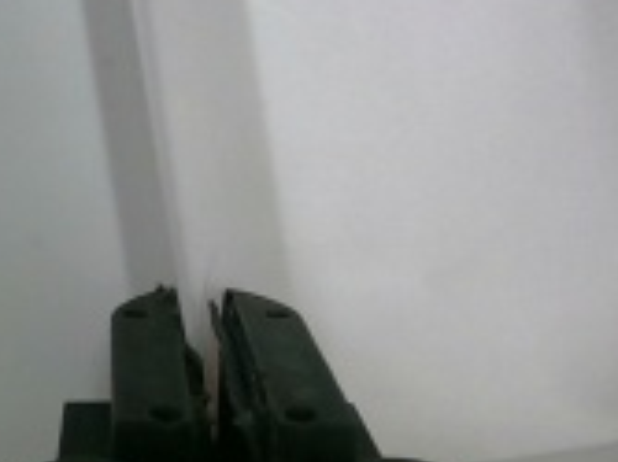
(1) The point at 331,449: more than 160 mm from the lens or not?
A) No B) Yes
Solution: A) No
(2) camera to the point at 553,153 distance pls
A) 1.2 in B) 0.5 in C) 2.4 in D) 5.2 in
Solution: D) 5.2 in
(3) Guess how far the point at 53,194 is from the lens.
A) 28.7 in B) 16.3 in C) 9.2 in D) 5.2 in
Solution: D) 5.2 in
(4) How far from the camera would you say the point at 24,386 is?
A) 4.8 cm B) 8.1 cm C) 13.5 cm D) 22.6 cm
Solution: C) 13.5 cm
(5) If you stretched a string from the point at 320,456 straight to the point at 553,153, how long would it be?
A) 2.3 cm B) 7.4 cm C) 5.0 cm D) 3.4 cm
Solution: B) 7.4 cm
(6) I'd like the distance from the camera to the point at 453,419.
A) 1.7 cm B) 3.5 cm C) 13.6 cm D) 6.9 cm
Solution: C) 13.6 cm
